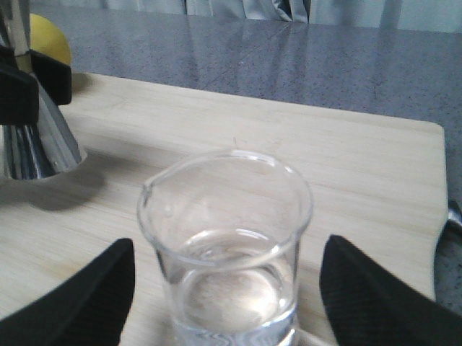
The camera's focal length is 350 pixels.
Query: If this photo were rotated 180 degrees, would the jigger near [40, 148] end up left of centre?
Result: No
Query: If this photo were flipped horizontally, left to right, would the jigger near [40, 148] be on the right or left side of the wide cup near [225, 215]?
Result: Right
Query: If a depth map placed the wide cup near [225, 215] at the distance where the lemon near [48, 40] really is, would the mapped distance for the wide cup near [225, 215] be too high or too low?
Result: Too high
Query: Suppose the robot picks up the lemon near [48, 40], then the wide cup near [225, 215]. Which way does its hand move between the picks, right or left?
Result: Right
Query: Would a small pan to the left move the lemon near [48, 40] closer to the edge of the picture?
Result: No
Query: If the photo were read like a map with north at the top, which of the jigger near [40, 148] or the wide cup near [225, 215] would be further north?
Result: The jigger
